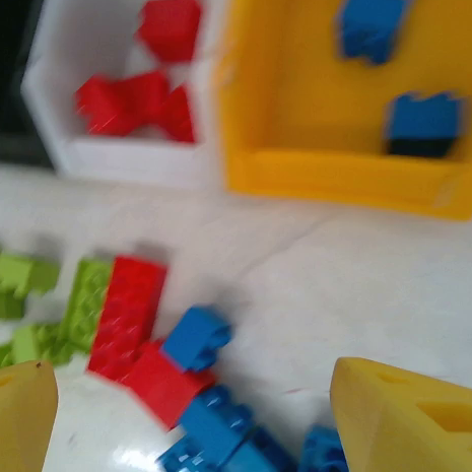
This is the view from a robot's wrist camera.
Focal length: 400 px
(1) If the wrist turned the camera away from the lime green lego located at (79,325), would it be turning left or right?
Solution: right
(2) Which answer, left or right, is the mistaken side of the gripper where the lime green lego located at (79,325) sits in the camera view?
Solution: right
